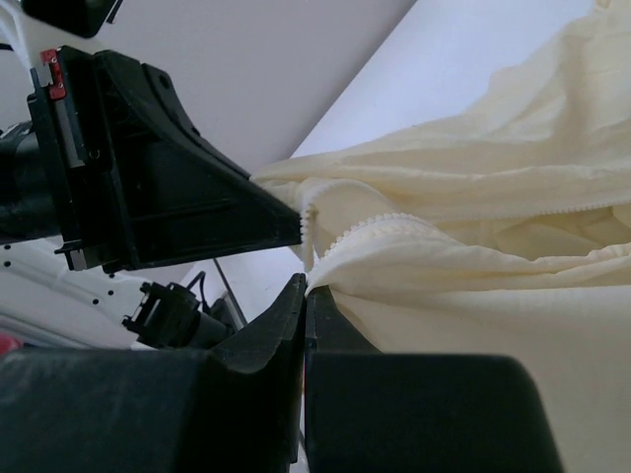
<question>Relative to the camera, is the spot at pixel (603,136) farther off than the spot at pixel (176,345)? Write 1 for yes and 0 for no.</question>
<answer>0</answer>
<question>farther from camera: the spot at pixel (325,84) than the spot at pixel (445,68)? Write 1 for yes and 0 for no.</question>
<answer>1</answer>
<question>Range to the spot at pixel (177,149) (cm)?</question>
<answer>18.0 cm</answer>
<question>Camera distance of the spot at pixel (584,158) (cm)?</question>
<answer>28.7 cm</answer>
<question>Checking: how far is the spot at pixel (17,236) from my camera right now (cm)?</question>
<answer>20.3 cm</answer>
<question>Please determine how far apart the spot at pixel (445,68) and the spot at pixel (325,84) are. Report lengths in cm.</question>
<answer>29.8 cm</answer>
